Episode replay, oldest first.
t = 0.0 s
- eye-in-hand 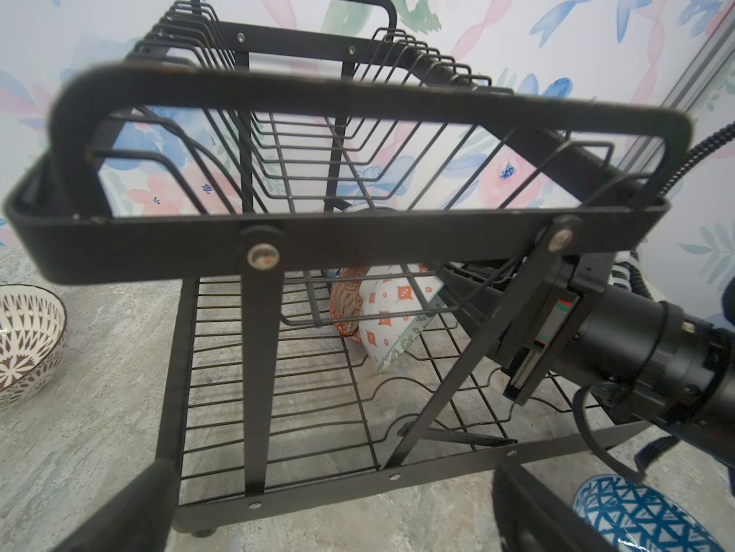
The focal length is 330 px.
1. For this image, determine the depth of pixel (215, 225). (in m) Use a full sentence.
From where the picture was taken, pixel (215, 225) is about 0.075 meters away.
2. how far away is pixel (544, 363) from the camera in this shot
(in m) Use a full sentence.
Relative to the camera, pixel (544, 363) sits at a depth of 0.195 meters.
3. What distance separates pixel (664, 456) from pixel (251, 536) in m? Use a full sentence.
The distance of pixel (664, 456) from pixel (251, 536) is about 0.410 meters.
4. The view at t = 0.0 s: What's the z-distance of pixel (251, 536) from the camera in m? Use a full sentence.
From the look of it, pixel (251, 536) is 0.227 meters from the camera.
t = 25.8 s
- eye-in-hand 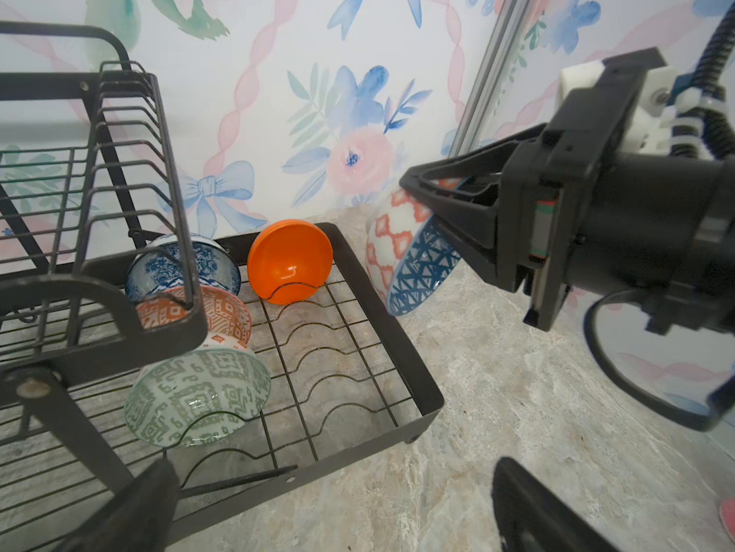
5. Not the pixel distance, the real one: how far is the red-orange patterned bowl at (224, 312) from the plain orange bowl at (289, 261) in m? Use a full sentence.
In the real scene, the red-orange patterned bowl at (224, 312) and the plain orange bowl at (289, 261) are separated by 0.137 meters, point to point.
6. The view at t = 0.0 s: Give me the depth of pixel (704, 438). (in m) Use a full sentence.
Pixel (704, 438) is at a depth of 0.171 meters.
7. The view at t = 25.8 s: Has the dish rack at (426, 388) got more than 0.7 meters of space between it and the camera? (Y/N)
N
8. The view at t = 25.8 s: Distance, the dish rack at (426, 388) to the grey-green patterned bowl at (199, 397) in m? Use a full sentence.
A string stretched from the dish rack at (426, 388) to the grey-green patterned bowl at (199, 397) would measure 0.229 meters.
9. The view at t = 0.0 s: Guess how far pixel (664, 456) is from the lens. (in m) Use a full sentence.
Pixel (664, 456) appears at a camera distance of 0.359 meters.
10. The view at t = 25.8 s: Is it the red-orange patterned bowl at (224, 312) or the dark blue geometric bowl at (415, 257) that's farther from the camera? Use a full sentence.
Depth comparison of the red-orange patterned bowl at (224, 312) and the dark blue geometric bowl at (415, 257): the farther is the red-orange patterned bowl.
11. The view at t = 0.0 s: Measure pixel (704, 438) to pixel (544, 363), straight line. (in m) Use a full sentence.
As the crow flies, pixel (704, 438) to pixel (544, 363) is 0.070 meters.
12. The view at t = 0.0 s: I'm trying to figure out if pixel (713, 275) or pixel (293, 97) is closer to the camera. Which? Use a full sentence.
Looking at pixel (713, 275) and pixel (293, 97), what sits nearer the lens is pixel (293, 97).
